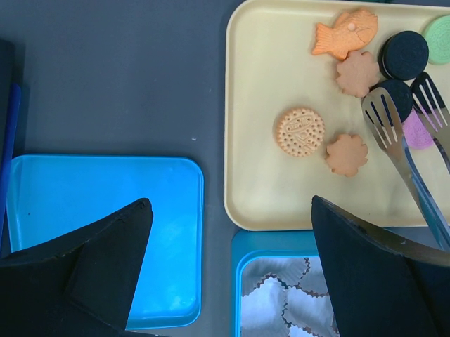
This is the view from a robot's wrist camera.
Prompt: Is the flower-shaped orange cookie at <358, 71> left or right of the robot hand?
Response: Going by the photo, right.

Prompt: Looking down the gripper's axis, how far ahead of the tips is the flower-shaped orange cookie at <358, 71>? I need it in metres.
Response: 0.158 metres more.

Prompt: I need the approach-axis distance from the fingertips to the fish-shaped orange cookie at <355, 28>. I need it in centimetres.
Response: That'd be 17.9 centimetres.

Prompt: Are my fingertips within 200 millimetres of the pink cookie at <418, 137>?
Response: no

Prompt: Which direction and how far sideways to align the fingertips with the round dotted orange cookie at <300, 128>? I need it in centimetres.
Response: Roughly 6.8 centimetres right.

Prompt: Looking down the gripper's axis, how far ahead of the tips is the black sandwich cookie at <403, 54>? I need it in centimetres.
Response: Still 17.1 centimetres.

